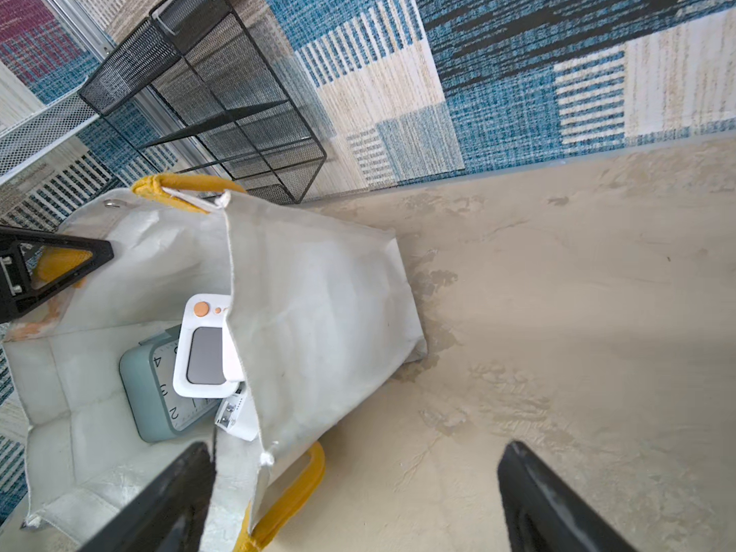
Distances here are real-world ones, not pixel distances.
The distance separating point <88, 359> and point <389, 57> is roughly 0.518 m.
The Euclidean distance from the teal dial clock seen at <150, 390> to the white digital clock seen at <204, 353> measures 0.067 m.
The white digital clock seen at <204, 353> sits 0.347 m from the camera.
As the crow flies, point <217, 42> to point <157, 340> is 0.502 m.
